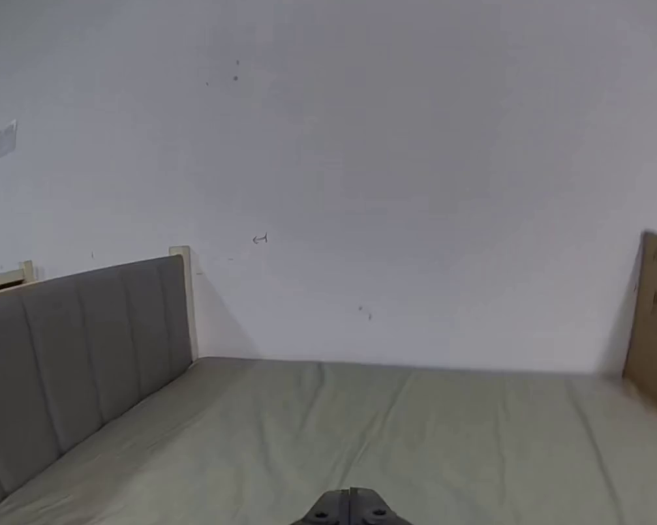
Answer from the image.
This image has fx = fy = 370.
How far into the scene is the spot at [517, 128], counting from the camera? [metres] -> 1.007 m.
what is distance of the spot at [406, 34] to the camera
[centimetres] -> 103.5 cm.
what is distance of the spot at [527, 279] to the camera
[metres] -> 1.040 m.
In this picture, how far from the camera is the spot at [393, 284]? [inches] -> 43.9 in.
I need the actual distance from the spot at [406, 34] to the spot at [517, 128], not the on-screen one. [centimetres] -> 44.3 cm.
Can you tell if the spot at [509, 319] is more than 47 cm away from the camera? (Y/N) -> Y.
